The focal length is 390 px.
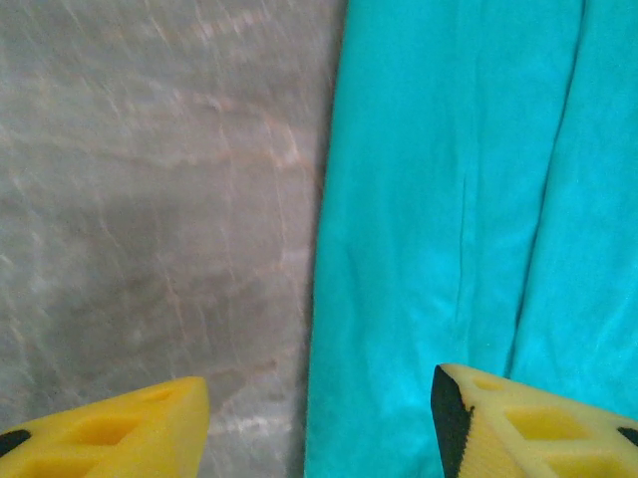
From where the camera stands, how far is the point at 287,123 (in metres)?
0.151

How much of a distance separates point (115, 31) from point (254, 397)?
0.449ft

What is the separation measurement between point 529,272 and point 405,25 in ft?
0.447

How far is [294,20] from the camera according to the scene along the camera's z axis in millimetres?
151

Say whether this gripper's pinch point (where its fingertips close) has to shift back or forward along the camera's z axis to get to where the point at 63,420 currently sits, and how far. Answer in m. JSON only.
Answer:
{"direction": "back", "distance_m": 0.024}

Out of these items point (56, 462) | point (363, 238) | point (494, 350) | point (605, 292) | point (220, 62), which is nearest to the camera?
point (56, 462)

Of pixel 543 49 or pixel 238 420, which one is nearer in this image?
pixel 238 420

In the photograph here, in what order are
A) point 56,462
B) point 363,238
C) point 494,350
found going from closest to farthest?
point 56,462
point 363,238
point 494,350

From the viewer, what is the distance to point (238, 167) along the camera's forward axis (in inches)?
5.67

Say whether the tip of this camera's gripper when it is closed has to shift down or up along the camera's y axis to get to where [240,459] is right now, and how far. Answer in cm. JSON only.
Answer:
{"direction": "down", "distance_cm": 4.9}

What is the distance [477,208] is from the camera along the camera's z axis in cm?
18.6

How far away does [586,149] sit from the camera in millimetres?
219

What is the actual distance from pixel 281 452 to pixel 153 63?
0.498ft

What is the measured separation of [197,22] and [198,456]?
135mm

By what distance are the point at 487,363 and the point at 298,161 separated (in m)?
0.134

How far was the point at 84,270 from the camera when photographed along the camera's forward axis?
0.125 m

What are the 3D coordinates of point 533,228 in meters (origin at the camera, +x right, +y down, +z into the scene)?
(0.115, -0.006, 0.203)

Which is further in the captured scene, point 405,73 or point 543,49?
point 543,49

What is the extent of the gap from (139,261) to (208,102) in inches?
2.39

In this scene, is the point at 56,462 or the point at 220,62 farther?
the point at 220,62

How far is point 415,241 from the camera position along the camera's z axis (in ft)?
0.561

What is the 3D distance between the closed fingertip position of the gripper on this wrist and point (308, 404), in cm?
7.0

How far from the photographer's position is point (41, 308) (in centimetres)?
12.0

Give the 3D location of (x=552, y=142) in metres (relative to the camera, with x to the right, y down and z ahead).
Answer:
(0.128, -0.052, 0.209)

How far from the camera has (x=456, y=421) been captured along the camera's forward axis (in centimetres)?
7.8

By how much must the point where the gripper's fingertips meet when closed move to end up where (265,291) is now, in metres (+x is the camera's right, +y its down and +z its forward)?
(-0.020, -0.015, 0.056)

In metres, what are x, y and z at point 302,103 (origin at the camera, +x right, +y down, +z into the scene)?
(-0.005, -0.054, 0.154)
